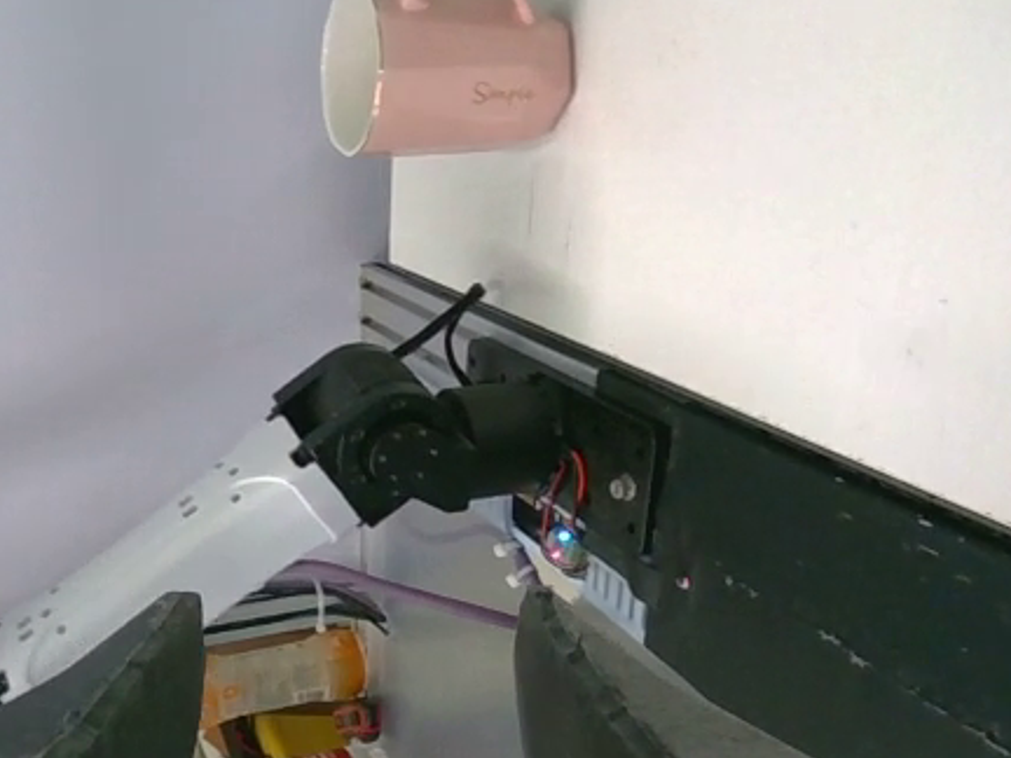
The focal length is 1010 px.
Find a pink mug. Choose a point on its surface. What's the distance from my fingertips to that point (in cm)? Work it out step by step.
Where the fingertips would meet: at (359, 607), depth: about 14.9 cm
Pink mug: at (445, 66), depth: about 46.6 cm
Forward = object depth - fingertip depth = 46.6 - 14.9 = 31.7 cm
Right of the fingertips: about 3.7 cm
Down from the fingertips: about -21.2 cm
Straight-line distance = sqrt(forward^2 + right^2 + down^2) = sqrt(31.7^2 + 3.7^2 + (-21.2)^2) = 38.3 cm
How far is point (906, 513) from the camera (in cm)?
35.3
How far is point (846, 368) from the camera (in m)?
0.368
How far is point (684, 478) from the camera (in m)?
0.467
